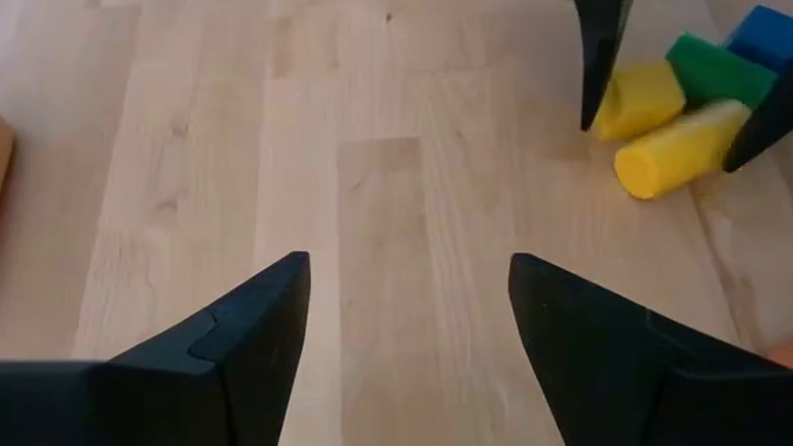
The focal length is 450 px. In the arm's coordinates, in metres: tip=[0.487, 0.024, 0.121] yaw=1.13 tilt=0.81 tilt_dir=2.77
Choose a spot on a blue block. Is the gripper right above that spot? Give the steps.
Blue block: pixel (771, 33)
Going straight down, the gripper lands at: (410, 351)
Error right in the image ~ 0.194 m
Error up in the image ~ 0.150 m
Image right, in the arm's axes = (cos(yaw), sin(yaw)) = (cos(1.13), sin(1.13)) = (0.427, 0.904)
Image up, in the arm's axes = (-sin(yaw), cos(yaw)) = (-0.904, 0.427)
Move = error right * image right + error up * image up = 0.194 * (0.427, 0.904) + 0.150 * (-0.904, 0.427) = (-0.053, 0.239) m
Goal = tip + move = (0.487, 0.024) + (-0.053, 0.239) = (0.434, 0.263) m
Distance to move = sqrt((-0.053)**2 + 0.239**2) = 0.245 m
Lined up (within 0.02 m)? 0.245 >= 0.02, so no
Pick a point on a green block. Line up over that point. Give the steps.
Green block: pixel (720, 69)
Going straight down, the gripper lands at: (410, 351)
Error right in the image ~ 0.166 m
Error up in the image ~ 0.133 m
Image right, in the arm's axes = (cos(yaw), sin(yaw)) = (cos(1.13), sin(1.13)) = (0.427, 0.904)
Image up, in the arm's axes = (-sin(yaw), cos(yaw)) = (-0.904, 0.427)
Move = error right * image right + error up * image up = 0.166 * (0.427, 0.904) + 0.133 * (-0.904, 0.427) = (-0.049, 0.207) m
Goal = tip + move = (0.487, 0.024) + (-0.049, 0.207) = (0.438, 0.231) m
Distance to move = sqrt((-0.049)**2 + 0.207**2) = 0.213 m
Lined up to begin with (within 0.02 m)? 0.213 >= 0.02, so no
